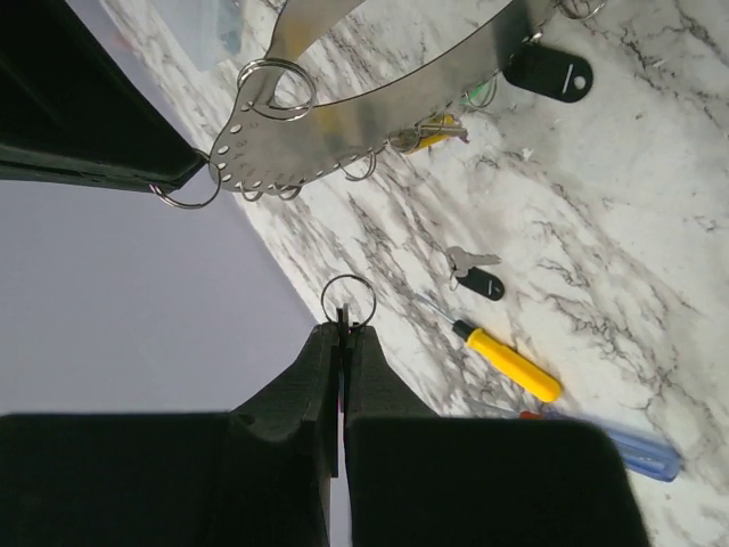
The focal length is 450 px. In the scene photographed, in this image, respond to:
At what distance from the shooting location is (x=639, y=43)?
186 millimetres

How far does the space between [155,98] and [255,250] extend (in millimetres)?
300

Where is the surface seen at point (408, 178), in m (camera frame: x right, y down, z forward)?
(0.032, -0.079, 0.352)

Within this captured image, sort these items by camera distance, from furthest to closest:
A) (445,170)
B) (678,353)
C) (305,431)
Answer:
1. (445,170)
2. (678,353)
3. (305,431)

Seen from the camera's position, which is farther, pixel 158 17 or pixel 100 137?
pixel 158 17

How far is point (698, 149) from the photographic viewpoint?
7.48 inches

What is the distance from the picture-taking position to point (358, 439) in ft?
0.11

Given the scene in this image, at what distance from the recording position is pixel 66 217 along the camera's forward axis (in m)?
0.65

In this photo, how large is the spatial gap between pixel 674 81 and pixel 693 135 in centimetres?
2.4

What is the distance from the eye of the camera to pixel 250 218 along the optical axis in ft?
2.35

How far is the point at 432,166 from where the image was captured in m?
0.32

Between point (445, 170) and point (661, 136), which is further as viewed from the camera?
point (445, 170)

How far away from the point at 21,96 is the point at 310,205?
398mm

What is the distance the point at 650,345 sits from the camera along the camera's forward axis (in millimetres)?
262

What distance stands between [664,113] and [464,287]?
204 mm

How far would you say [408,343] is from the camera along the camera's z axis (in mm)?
513

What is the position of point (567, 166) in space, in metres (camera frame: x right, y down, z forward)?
(0.109, -0.061, 0.242)

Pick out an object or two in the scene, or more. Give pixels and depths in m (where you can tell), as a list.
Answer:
- small split ring (347, 299)
- blue screwdriver (621, 450)
- loose key (476, 277): 0.348 m
- keys (427, 135)
- black tag (547, 71): 0.220 m
- yellow screwdriver (507, 362): 0.360 m
